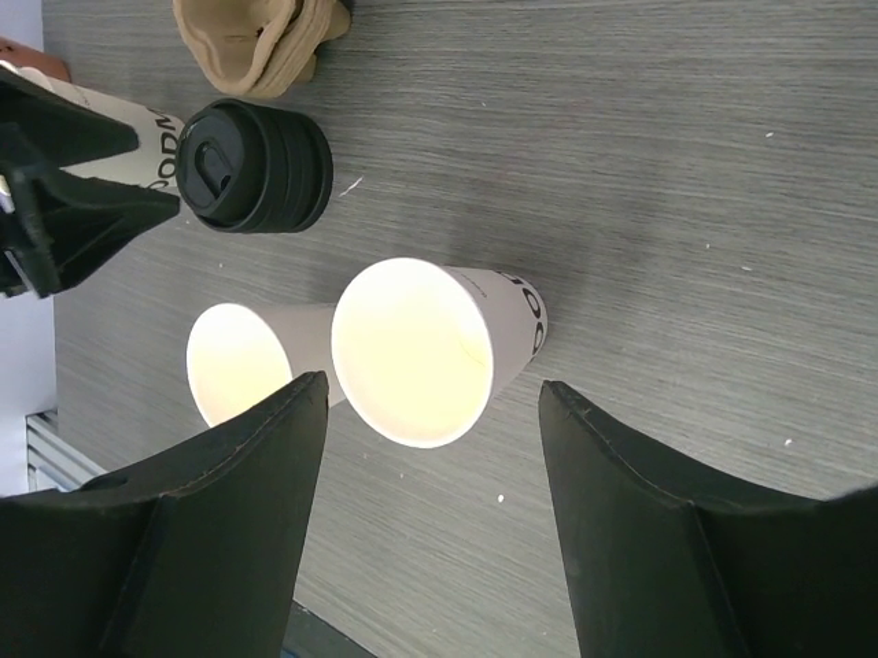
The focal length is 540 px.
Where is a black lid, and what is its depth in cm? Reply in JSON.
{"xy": [221, 151], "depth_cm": 35.0}
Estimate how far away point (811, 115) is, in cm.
24.5
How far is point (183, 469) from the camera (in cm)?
8.1
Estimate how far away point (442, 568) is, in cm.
39.6
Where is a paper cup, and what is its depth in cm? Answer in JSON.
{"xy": [431, 339], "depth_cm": 28.0}
